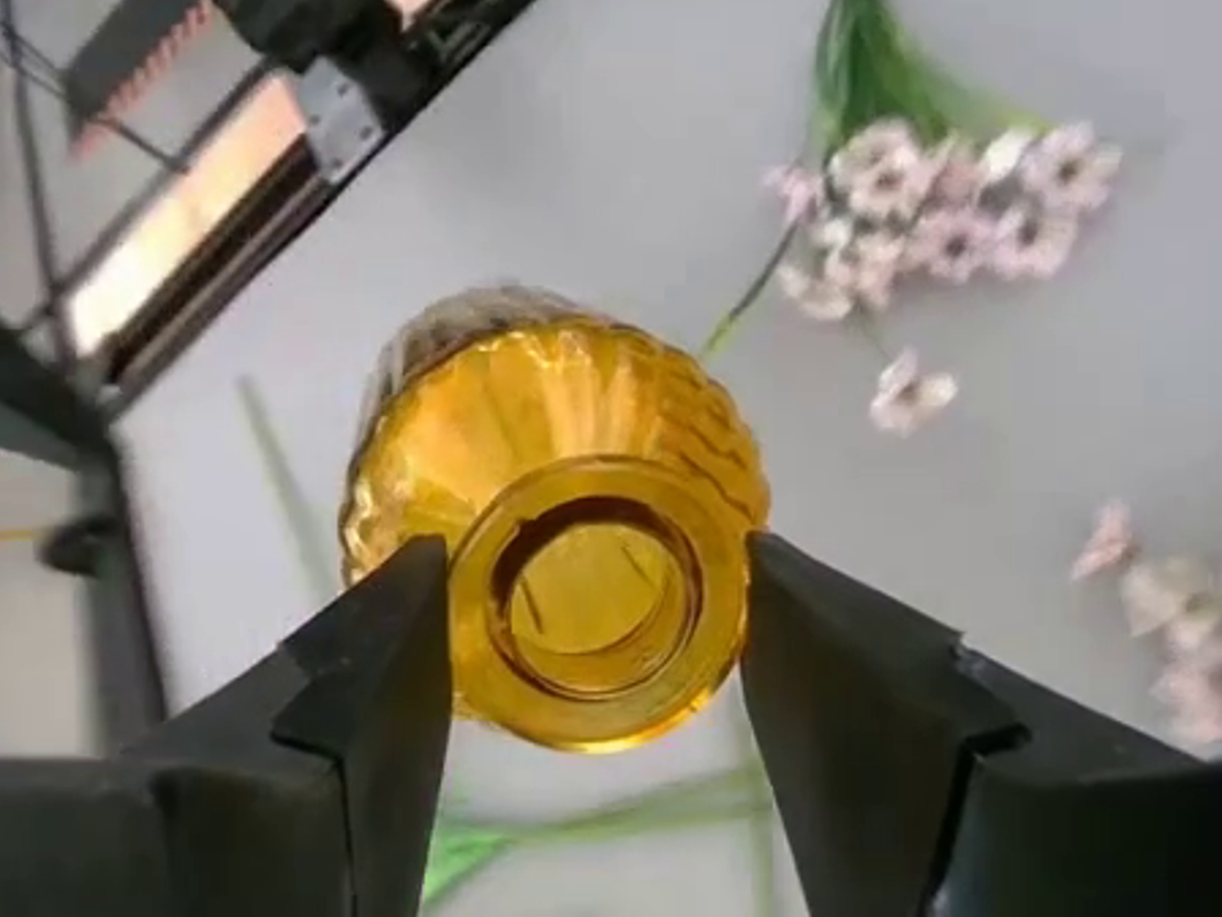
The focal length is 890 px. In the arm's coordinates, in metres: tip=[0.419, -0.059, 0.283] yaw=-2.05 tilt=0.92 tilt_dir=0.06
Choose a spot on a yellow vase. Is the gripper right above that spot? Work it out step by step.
Yellow vase: at (556, 442)
Going straight down, the gripper lands at: (600, 589)
Gap right in the picture ~ 0.001 m
Gap up in the picture ~ 0.016 m
Picture right, in the arm's axes = (cos(yaw), sin(yaw)) = (cos(-2.05), sin(-2.05)) = (-0.461, -0.887)
Picture up, in the arm's axes = (-sin(yaw), cos(yaw)) = (0.887, -0.461)
Move = gap right * picture right + gap up * picture up = 0.001 * (-0.461, -0.887) + 0.016 * (0.887, -0.461) = (0.014, -0.008) m
Goal = tip + move = (0.419, -0.059) + (0.014, -0.008) = (0.433, -0.067) m
Distance to move = sqrt(0.014**2 + (-0.008)**2) = 0.016 m
Lined up (within 0.02 m)? 0.016 < 0.02, so yes
